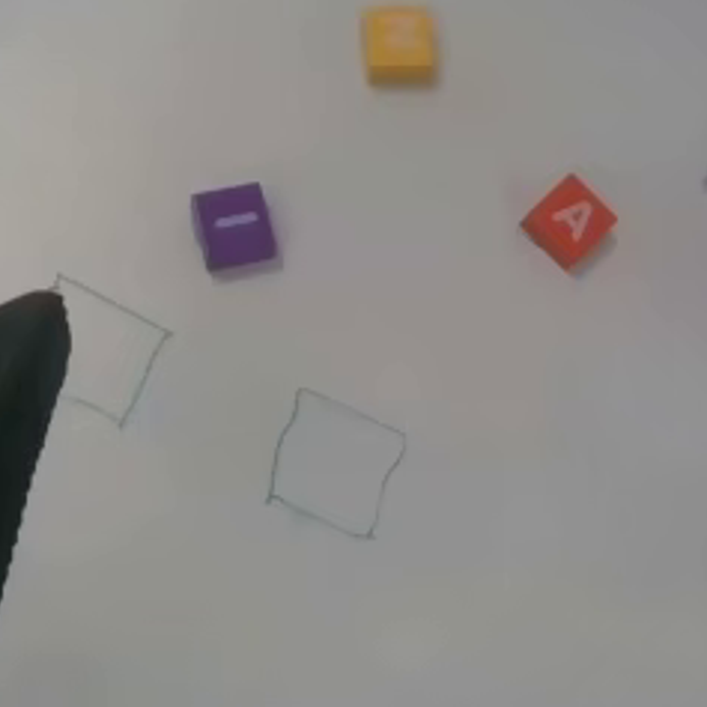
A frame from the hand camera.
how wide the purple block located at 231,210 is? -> The purple block located at 231,210 is roughly 3.1 cm across.
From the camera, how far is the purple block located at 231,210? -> In camera coordinates, the purple block located at 231,210 has a depth of 40.4 cm.
